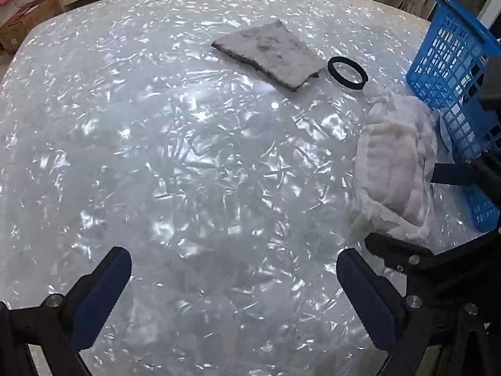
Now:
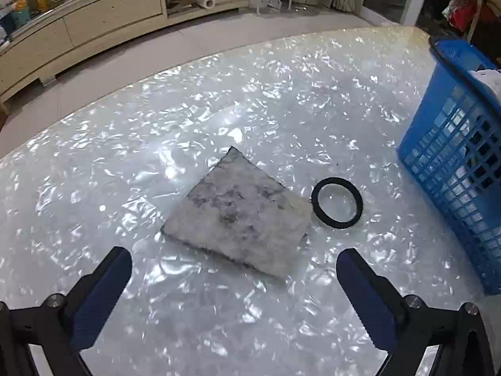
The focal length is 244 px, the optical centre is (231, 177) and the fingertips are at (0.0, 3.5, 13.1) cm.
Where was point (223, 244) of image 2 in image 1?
[257, 56]
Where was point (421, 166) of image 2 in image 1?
[422, 82]
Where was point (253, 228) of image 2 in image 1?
[281, 57]
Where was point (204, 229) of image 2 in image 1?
[245, 47]
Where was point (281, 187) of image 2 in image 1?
[307, 48]
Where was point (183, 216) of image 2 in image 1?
[232, 38]
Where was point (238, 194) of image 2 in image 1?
[275, 40]
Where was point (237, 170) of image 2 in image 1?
[278, 30]
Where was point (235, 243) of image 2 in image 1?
[266, 59]
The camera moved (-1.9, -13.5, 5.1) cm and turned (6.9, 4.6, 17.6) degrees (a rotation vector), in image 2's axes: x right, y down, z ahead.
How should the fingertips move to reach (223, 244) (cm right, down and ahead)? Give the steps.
Match in image 1: (257, 56)
Lens distortion: too large to triangulate
Depth by eye ~ 17.1 cm
Right of the camera = (x - centre x) * depth / focal length = (223 - 231) * 17.1 / 244 = -0.6 cm
Down from the camera = (y - centre y) * depth / focal length = (244 - 177) * 17.1 / 244 = 4.7 cm
Offset = (right, down, depth) - fingertips = (-0.6, 4.7, 17.1) - (0.0, 3.5, 13.1) = (-0.6, 1.2, 4.0) cm
Between the fingers? no
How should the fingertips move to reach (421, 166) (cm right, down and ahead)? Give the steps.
Match in image 1: (422, 82)
Lens distortion: too large to triangulate
Depth by eye ~ 18.8 cm
Right of the camera ~ 18.9 cm
Down from the camera ~ -1.0 cm
Offset = (right, down, depth) - fingertips = (18.9, -1.0, 18.8) - (0.0, 3.5, 13.1) = (18.9, -4.5, 5.7) cm
Between the fingers? no
